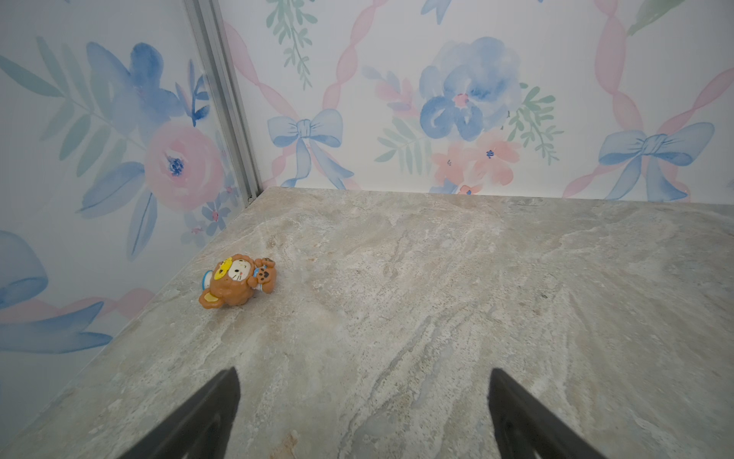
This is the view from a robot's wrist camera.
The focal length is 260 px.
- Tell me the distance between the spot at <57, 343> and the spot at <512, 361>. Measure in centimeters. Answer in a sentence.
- The distance of the spot at <57, 343> from the spot at <512, 361> is about 42.4 cm.
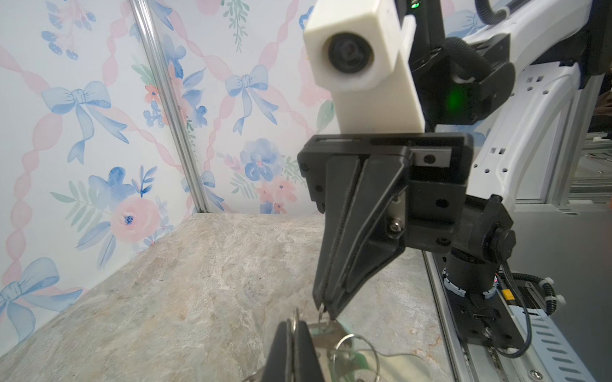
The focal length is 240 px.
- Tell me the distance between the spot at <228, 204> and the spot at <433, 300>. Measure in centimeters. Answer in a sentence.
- The distance of the spot at <228, 204> from the spot at <433, 300> is about 68.6 cm.
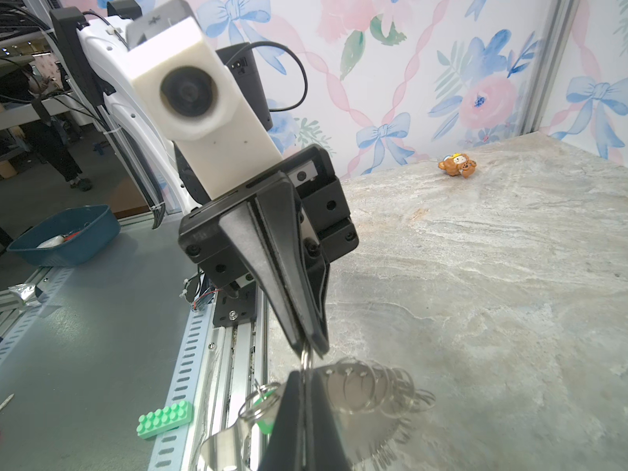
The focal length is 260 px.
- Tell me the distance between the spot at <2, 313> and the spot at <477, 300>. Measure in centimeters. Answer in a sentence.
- The distance of the spot at <2, 313> from the spot at <477, 300> is about 91.1 cm.
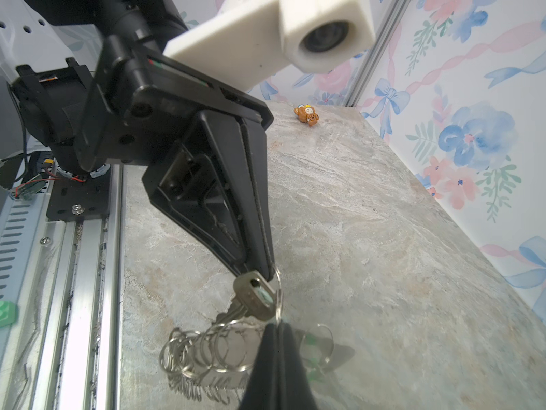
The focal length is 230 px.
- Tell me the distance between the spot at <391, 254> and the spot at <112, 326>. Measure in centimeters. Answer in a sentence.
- The distance of the spot at <391, 254> from the spot at <112, 326> is about 46.5 cm.
